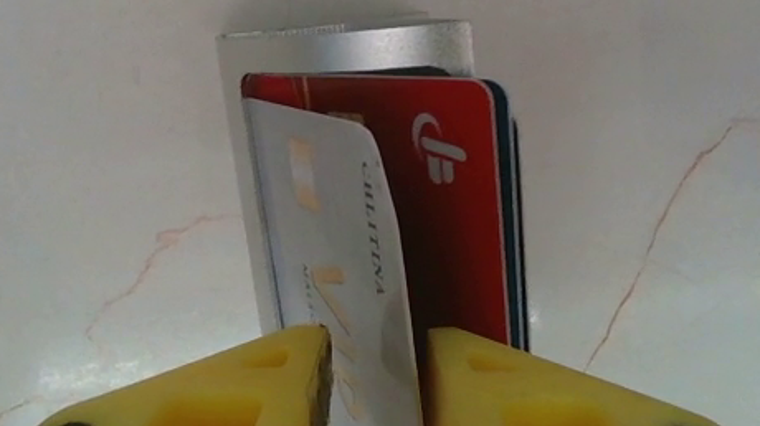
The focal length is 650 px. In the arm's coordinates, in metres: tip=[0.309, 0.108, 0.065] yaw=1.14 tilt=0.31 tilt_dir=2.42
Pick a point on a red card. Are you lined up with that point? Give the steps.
Red card: pixel (465, 208)
Where the gripper would land: (379, 357)
Gap right in the image ~ 0.011 m
Gap up in the image ~ 0.023 m
Image right, in the arm's axes = (cos(yaw), sin(yaw)) = (cos(1.14), sin(1.14)) = (0.418, 0.909)
Image up, in the arm's axes = (-sin(yaw), cos(yaw)) = (-0.909, 0.418)
Move = gap right * image right + gap up * image up = 0.011 * (0.418, 0.909) + 0.023 * (-0.909, 0.418) = (-0.016, 0.020) m
Target = tip + move = (0.309, 0.108) + (-0.016, 0.020) = (0.293, 0.128) m
Distance to move = sqrt((-0.016)**2 + 0.020**2) = 0.026 m
Lined up (within 0.02 m)? 0.026 >= 0.02, so no
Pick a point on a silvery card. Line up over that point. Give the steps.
Silvery card: pixel (341, 43)
Where the gripper would land: (379, 357)
Gap right in the image ~ -0.004 m
Gap up in the image ~ 0.044 m
Image right, in the arm's axes = (cos(yaw), sin(yaw)) = (cos(1.14), sin(1.14)) = (0.418, 0.909)
Image up, in the arm's axes = (-sin(yaw), cos(yaw)) = (-0.909, 0.418)
Move = gap right * image right + gap up * image up = -0.004 * (0.418, 0.909) + 0.044 * (-0.909, 0.418) = (-0.042, 0.015) m
Target = tip + move = (0.309, 0.108) + (-0.042, 0.015) = (0.267, 0.123) m
Distance to move = sqrt((-0.042)**2 + 0.015**2) = 0.045 m
Already lined up (within 0.02 m)? 0.045 >= 0.02, so no
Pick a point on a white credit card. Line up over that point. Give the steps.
White credit card: pixel (341, 241)
Where the gripper would land: (379, 357)
Gap right in the image ~ -0.005 m
Gap up in the image ~ 0.015 m
Image right, in the arm's axes = (cos(yaw), sin(yaw)) = (cos(1.14), sin(1.14)) = (0.418, 0.909)
Image up, in the arm's axes = (-sin(yaw), cos(yaw)) = (-0.909, 0.418)
Move = gap right * image right + gap up * image up = -0.005 * (0.418, 0.909) + 0.015 * (-0.909, 0.418) = (-0.016, 0.002) m
Target = tip + move = (0.309, 0.108) + (-0.016, 0.002) = (0.293, 0.110) m
Distance to move = sqrt((-0.016)**2 + 0.002**2) = 0.016 m
Already lined up (within 0.02 m)? 0.016 < 0.02, so yes
